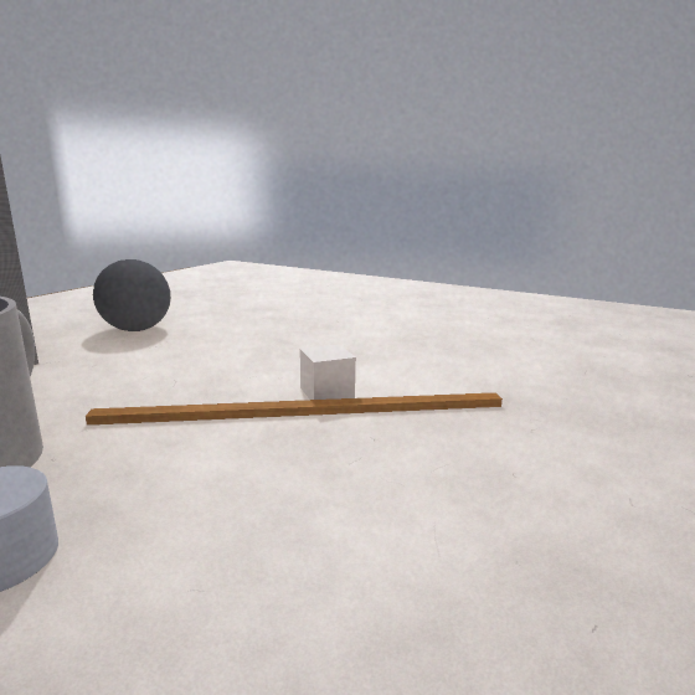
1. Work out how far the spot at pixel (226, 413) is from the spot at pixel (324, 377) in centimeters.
6.5
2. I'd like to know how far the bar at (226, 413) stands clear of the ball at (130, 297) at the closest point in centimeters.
15.8
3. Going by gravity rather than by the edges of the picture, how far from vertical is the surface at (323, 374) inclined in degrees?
0
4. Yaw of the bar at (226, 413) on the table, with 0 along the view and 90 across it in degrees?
81
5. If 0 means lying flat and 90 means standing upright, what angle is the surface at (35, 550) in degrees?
90
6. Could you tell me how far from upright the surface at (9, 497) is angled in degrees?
90
